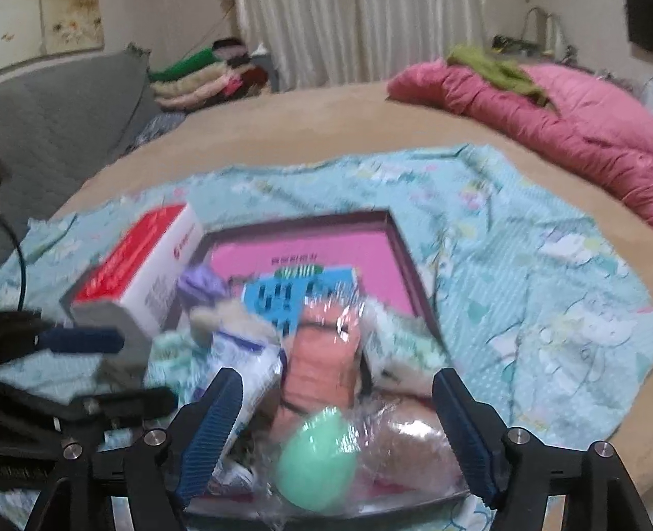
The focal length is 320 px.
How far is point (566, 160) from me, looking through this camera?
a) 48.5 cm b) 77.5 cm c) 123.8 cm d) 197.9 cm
a) 48.5 cm
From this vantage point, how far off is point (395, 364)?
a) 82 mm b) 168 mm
b) 168 mm
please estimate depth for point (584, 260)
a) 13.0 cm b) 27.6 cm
b) 27.6 cm
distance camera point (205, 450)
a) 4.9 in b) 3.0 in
b) 3.0 in
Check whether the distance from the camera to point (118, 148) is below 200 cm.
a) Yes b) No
a) Yes
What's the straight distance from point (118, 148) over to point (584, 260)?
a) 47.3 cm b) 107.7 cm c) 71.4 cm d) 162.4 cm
d) 162.4 cm
